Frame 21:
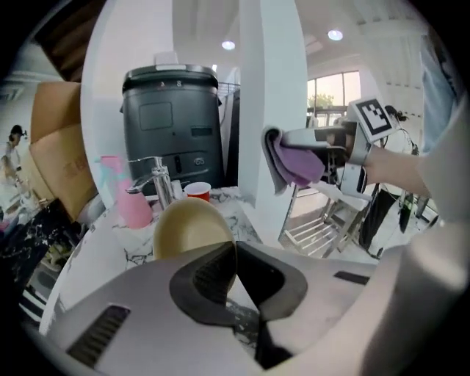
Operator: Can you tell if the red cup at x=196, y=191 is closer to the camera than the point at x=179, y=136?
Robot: Yes.
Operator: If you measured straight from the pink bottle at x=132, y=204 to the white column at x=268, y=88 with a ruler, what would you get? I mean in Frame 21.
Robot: Approx. 0.515 meters.
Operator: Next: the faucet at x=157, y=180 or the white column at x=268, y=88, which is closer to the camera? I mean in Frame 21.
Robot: The faucet.
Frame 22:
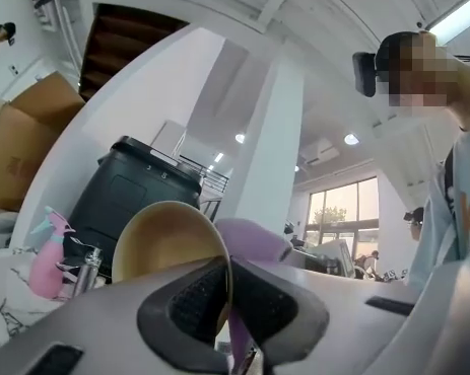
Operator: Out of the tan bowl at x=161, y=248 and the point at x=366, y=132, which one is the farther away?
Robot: The point at x=366, y=132.
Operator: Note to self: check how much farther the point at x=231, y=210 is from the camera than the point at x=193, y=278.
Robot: Approx. 0.446 meters.
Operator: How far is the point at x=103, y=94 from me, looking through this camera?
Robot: Approx. 0.568 meters.
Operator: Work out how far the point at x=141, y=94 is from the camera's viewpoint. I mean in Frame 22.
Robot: Approx. 0.863 meters.
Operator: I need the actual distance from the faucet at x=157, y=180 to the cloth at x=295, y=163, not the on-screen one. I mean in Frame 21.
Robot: Approx. 0.289 meters.
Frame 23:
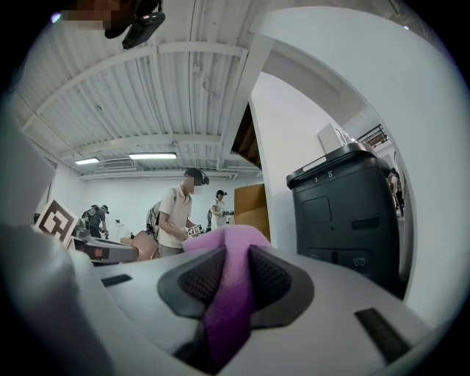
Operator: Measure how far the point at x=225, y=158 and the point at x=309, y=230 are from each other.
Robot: Approx. 2.622 meters.
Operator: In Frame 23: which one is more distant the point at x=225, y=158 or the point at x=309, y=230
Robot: The point at x=225, y=158.
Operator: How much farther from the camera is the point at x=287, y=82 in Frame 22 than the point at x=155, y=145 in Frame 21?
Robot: 0.371 meters.
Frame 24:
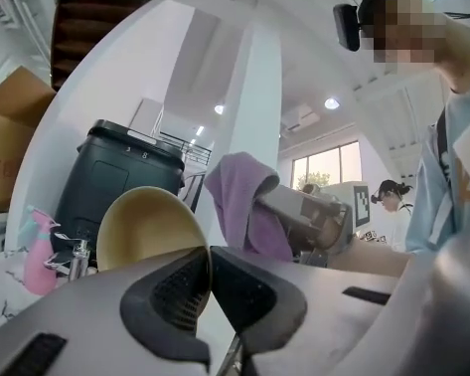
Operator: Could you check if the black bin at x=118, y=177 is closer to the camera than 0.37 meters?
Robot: No.
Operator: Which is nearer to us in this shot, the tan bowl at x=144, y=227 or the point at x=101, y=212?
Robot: The tan bowl at x=144, y=227.
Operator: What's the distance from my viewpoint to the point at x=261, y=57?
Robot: Approx. 0.645 meters.
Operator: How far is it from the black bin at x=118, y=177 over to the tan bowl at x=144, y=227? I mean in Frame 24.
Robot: Approx. 0.572 meters.
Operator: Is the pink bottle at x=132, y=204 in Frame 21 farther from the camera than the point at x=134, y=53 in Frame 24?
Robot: No.
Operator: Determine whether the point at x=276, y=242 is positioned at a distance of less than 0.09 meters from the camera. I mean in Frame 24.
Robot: No.
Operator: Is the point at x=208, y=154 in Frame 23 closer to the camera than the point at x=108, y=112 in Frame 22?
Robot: No.
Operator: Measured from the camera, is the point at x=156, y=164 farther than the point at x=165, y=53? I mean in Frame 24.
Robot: No.
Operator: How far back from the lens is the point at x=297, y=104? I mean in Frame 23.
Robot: Approx. 1.537 meters.
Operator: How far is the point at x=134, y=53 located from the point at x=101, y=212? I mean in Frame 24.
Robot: Approx. 1.202 meters.
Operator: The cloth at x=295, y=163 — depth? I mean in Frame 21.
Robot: Approx. 0.161 meters.
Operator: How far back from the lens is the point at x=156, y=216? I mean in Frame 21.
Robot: Approx. 0.288 meters.
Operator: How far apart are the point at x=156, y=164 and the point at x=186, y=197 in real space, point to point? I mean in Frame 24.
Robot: Approx. 0.448 meters.
